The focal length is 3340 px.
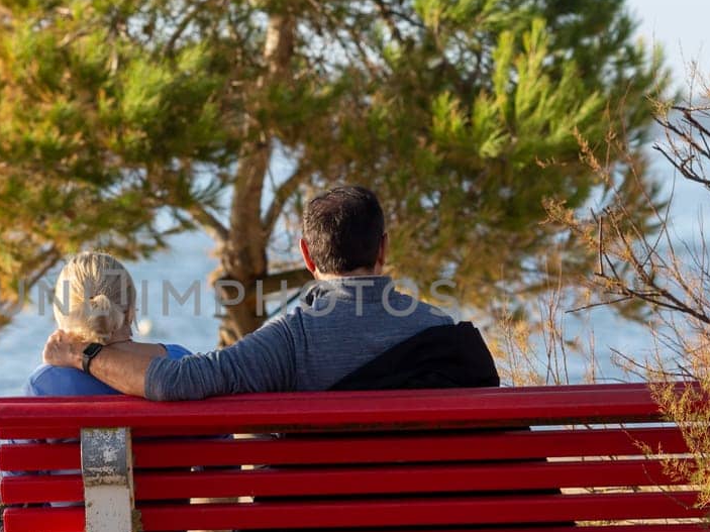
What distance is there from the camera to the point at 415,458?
8329mm

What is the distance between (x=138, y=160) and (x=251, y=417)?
7664mm

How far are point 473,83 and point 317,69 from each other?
35.5 inches

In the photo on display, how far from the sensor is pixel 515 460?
333 inches

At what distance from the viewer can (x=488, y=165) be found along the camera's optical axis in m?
16.1

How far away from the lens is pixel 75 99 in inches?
616

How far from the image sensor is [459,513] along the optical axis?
837cm

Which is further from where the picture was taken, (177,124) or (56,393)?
(177,124)

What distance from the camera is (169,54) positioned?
16345 mm

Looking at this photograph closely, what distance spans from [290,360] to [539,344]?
3.36m

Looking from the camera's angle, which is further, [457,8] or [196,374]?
[457,8]

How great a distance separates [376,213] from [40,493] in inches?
47.7

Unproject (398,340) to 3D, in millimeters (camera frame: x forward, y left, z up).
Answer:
(8846, -115, -198)

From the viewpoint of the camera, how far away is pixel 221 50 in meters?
16.8

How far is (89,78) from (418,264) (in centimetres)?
211

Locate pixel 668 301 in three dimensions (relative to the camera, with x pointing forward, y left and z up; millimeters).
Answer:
(9229, -861, -97)

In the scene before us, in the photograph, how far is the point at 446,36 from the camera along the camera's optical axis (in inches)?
636

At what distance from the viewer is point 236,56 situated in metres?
17.1

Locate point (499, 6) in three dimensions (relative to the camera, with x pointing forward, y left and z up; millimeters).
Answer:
(15620, -673, 1211)

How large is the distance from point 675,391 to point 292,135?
8.37 m

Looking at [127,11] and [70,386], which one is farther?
[127,11]
